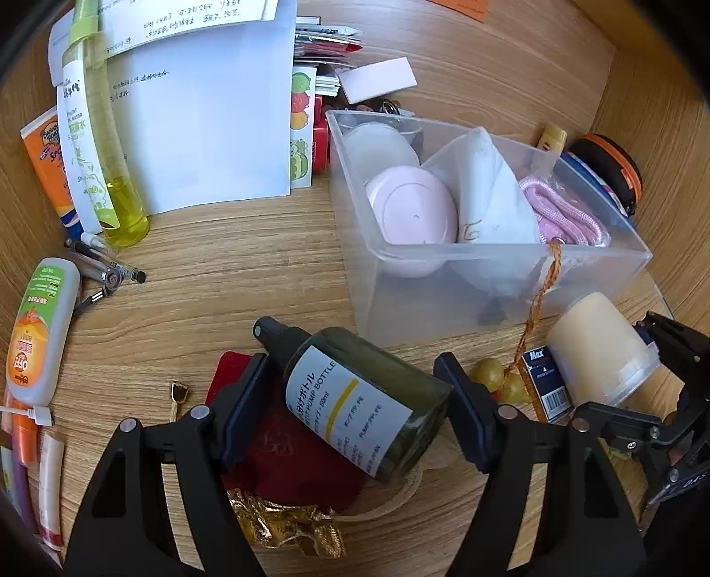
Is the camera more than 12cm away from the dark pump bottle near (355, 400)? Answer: no
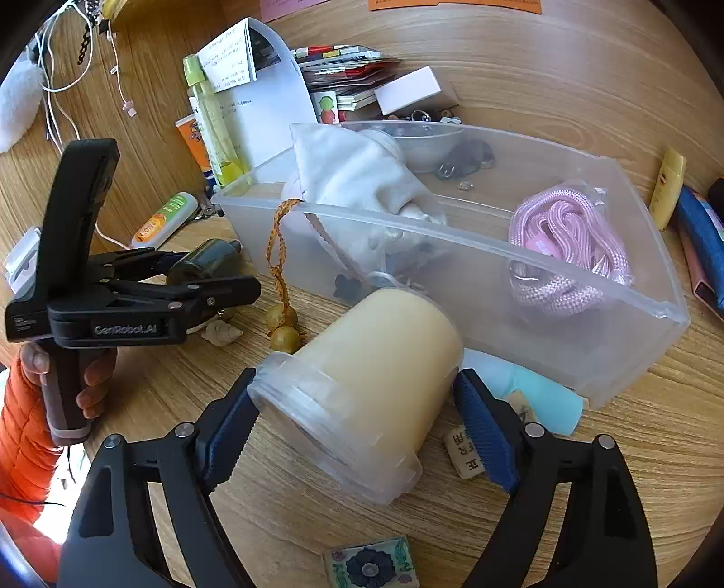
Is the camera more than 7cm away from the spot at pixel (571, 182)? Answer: yes
